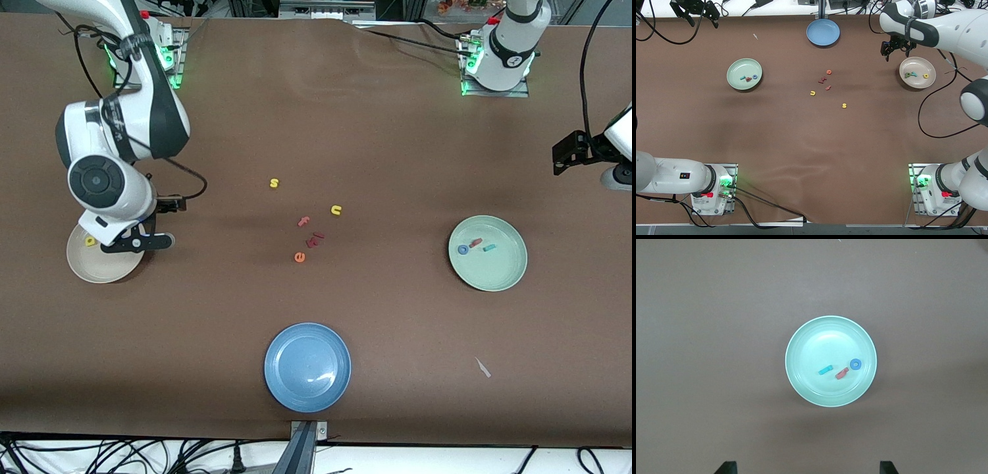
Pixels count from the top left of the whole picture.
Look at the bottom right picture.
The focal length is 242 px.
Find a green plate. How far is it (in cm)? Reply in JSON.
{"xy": [823, 338], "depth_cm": 53.1}
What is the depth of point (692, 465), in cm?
58.7
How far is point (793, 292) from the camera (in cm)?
51.9
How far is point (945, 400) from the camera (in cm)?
55.9
